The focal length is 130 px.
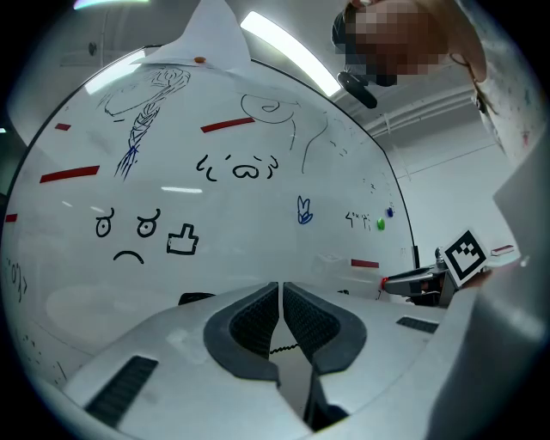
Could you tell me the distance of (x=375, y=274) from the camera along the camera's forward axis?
0.205m

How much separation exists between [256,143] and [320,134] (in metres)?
0.168

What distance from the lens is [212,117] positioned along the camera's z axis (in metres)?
0.134

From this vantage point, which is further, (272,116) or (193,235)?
(272,116)

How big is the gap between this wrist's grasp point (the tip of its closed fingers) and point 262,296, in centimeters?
3.1

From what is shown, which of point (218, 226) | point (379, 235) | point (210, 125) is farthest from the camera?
point (379, 235)

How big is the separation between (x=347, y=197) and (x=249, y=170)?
178mm

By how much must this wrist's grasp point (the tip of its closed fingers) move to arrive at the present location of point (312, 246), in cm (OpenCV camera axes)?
(3.4, -2.2, 4.1)

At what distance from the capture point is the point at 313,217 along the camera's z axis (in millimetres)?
163

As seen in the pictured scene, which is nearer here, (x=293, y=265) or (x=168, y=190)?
(x=168, y=190)

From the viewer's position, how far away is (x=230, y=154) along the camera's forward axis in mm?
133

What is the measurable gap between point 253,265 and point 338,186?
0.627ft

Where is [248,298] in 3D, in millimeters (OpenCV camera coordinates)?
(-19, 53, 78)

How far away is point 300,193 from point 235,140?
0.346ft

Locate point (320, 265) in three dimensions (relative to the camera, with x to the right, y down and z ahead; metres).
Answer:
(0.054, 0.056, 0.149)

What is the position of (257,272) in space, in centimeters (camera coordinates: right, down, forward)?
(-1.8, 4.9, 11.4)

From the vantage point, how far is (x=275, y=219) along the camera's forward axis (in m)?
0.137

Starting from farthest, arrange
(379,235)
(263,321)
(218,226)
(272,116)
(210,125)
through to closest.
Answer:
(379,235)
(272,116)
(210,125)
(218,226)
(263,321)

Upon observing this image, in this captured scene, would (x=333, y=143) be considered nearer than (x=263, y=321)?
No

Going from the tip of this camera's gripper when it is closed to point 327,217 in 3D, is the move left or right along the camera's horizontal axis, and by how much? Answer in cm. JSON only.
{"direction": "right", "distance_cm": 6.4}

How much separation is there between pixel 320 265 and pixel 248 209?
0.108 metres

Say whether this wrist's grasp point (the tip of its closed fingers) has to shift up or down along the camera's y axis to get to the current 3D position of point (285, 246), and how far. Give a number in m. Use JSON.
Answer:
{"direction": "up", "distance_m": 0.025}

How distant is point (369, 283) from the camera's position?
0.189m

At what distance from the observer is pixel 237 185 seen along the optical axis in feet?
0.418

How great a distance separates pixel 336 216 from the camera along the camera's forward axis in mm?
186

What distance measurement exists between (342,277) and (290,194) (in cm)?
13.4

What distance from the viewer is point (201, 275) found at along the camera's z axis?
0.092m
